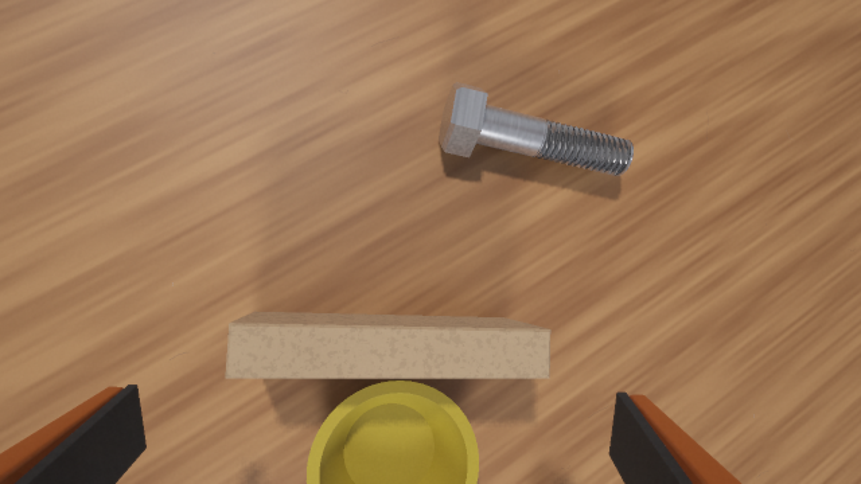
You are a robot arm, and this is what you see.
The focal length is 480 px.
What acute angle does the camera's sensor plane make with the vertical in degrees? 78
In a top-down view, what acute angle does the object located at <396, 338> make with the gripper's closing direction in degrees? 1
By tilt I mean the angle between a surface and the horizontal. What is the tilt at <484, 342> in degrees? 0
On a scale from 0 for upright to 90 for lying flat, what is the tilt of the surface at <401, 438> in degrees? 90
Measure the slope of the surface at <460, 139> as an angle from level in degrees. 60
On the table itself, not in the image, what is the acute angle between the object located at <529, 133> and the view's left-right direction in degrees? 10
